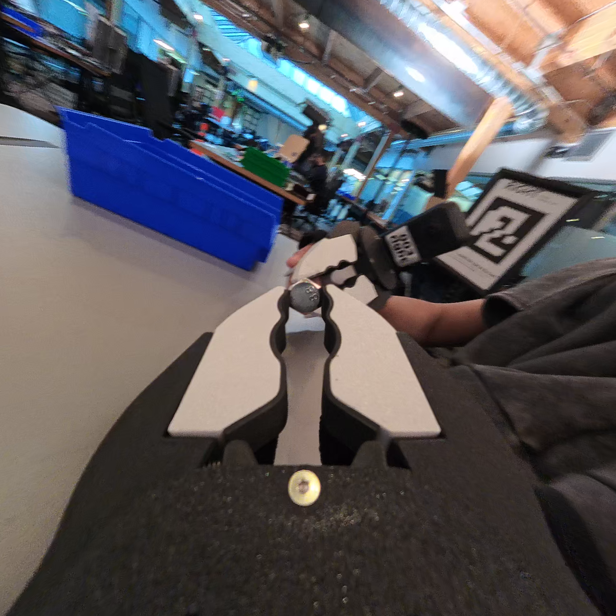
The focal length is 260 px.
Point column 609, row 212 vs point column 300, row 163, which is nearer the lens? Use a full sentence. Of the two, point column 609, row 212 and point column 300, row 163, the one nearest the camera is point column 300, row 163.
Of point column 16, row 3 and the desk at column 66, row 300, is the latter farther from the camera? Write 1 for yes and 0 for no. 0
please estimate depth for point column 66, row 8
Use a full sentence. The scene depth at point column 66, row 8 is 4.06 metres.
